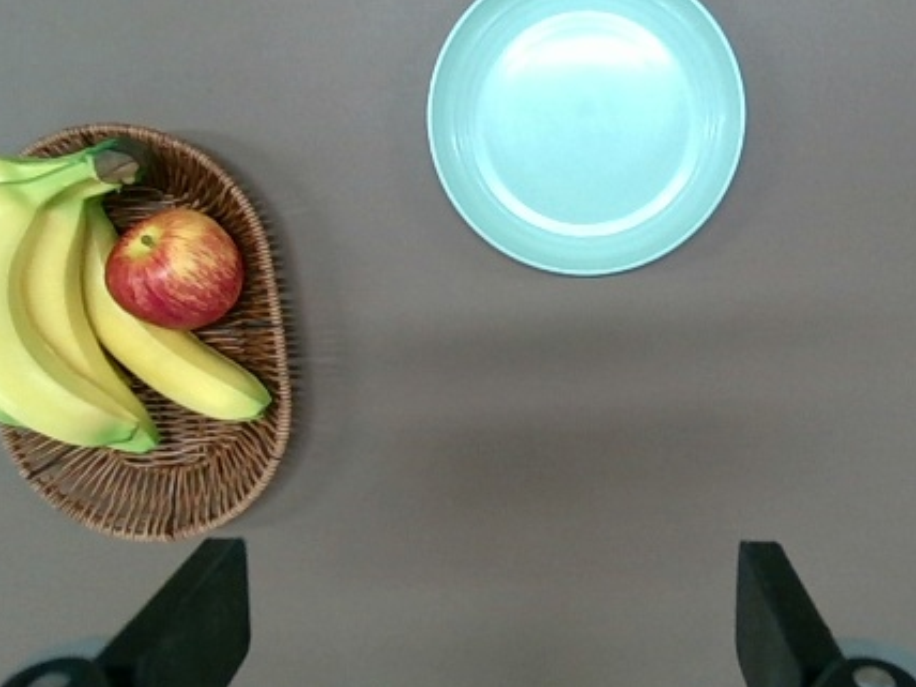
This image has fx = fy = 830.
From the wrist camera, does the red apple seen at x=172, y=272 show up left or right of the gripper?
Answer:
Left.
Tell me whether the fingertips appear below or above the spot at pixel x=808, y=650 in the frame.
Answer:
Above.
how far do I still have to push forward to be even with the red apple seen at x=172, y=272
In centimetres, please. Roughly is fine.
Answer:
Roughly 33 centimetres.
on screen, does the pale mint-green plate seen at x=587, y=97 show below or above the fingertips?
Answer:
Above.
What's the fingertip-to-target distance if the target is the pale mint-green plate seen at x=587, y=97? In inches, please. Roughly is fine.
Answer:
Roughly 16 inches.
